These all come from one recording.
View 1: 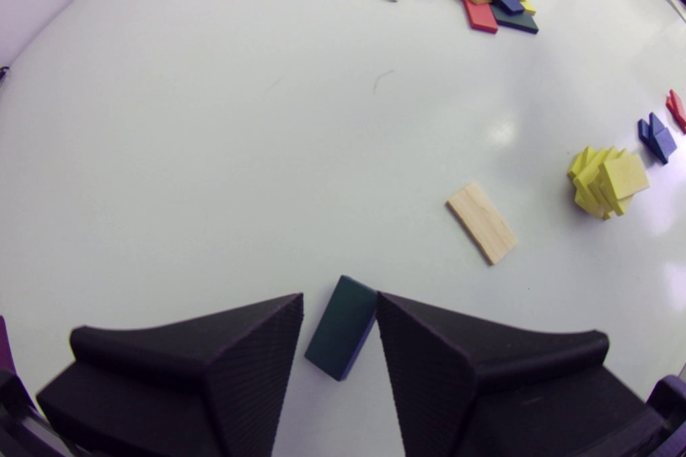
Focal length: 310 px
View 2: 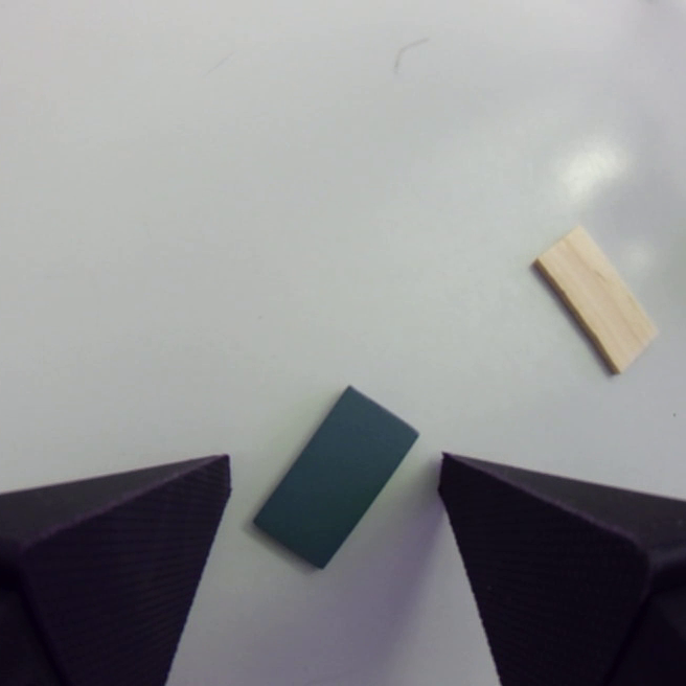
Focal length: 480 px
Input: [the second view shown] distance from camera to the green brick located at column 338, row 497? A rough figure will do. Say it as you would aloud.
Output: Eleven centimetres.
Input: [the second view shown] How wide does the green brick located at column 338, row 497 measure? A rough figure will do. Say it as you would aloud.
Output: Two centimetres.
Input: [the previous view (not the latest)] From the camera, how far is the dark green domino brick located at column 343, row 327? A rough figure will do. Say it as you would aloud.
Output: Thirteen centimetres.
